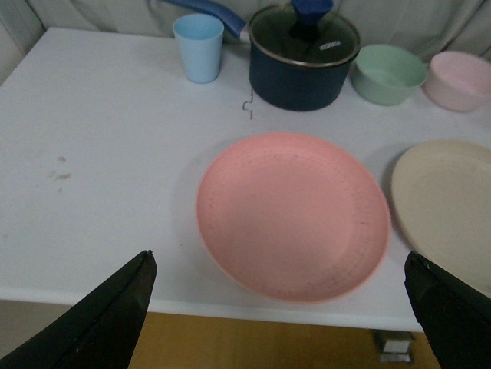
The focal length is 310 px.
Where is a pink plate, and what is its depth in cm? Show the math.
Location: (294, 217)
Opposite edges: (203, 177), (382, 257)
Apparent size = √((382 − 203)² + (257 − 177)²) = 196 px
Real size ≈ 22.1 cm
Distance from the camera = focal length × real size ÷ apparent size = 310 × 22.1 ÷ 196 = 35.0 cm
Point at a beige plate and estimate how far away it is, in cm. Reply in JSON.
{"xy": [440, 177], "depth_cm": 42.0}
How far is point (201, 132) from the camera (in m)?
0.456
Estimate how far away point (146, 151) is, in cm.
42.9
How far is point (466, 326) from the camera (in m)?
0.075
